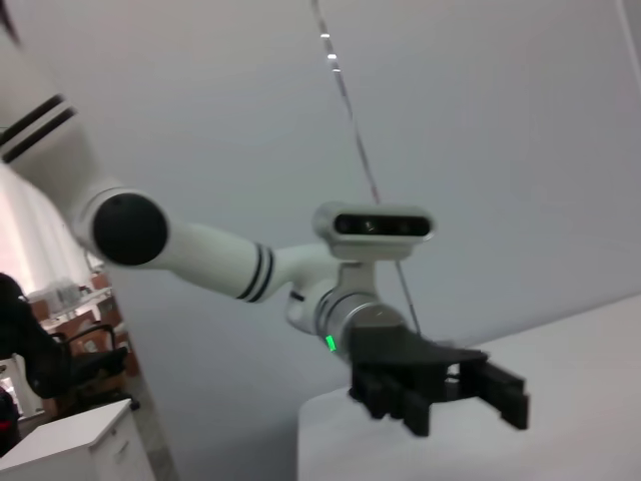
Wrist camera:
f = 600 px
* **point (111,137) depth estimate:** 848 mm
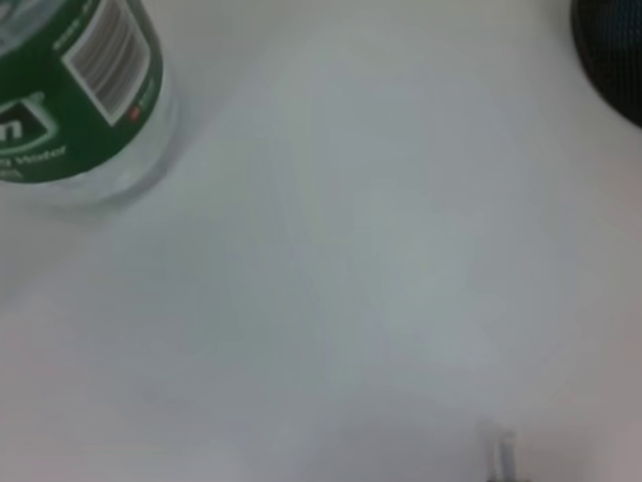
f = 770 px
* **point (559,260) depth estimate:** 206 mm
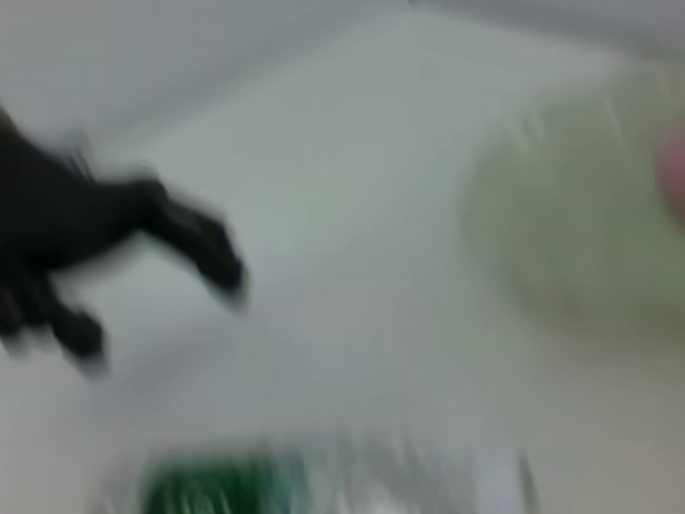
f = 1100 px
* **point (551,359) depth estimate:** 490 mm
